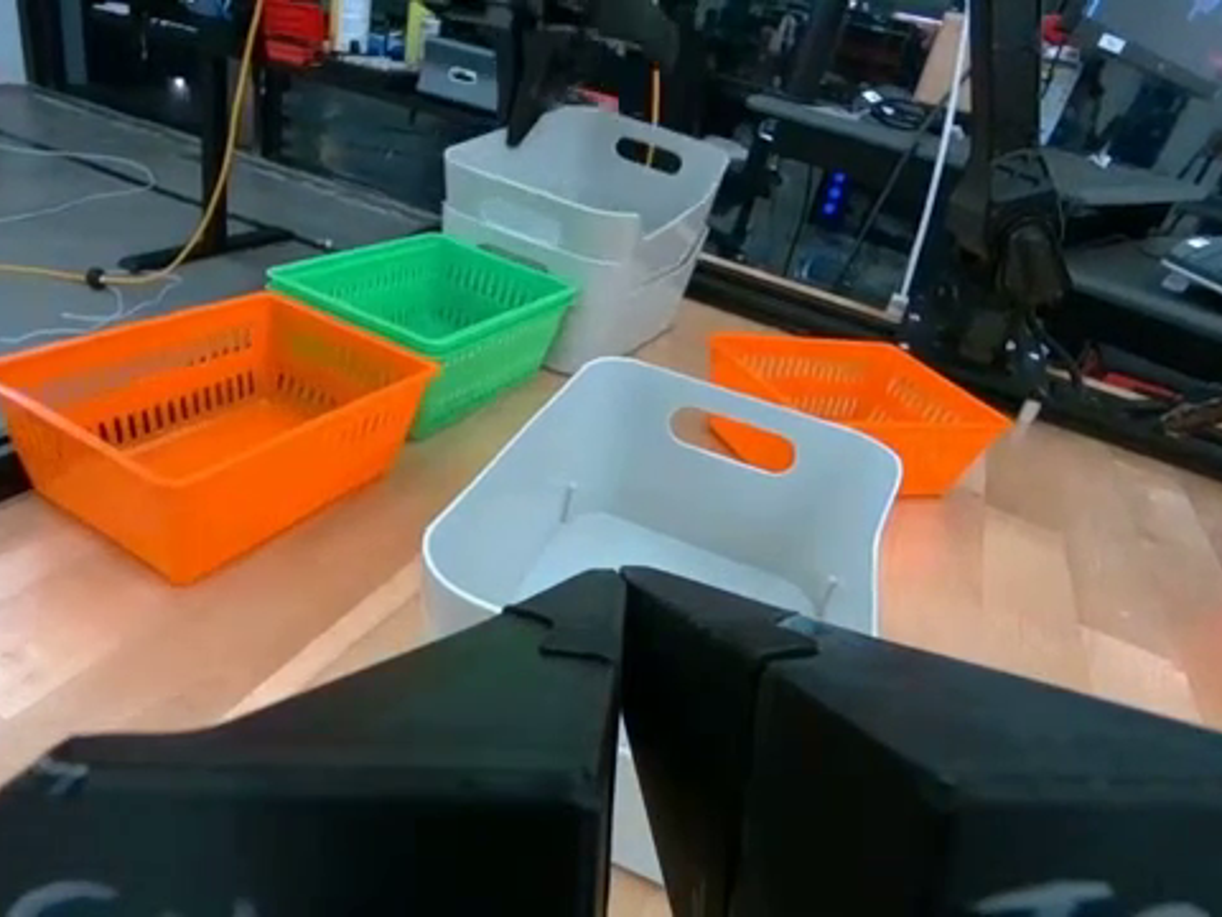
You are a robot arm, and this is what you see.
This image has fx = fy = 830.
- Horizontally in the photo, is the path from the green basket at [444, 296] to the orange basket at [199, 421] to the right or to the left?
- Left.
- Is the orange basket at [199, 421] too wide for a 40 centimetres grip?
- No.
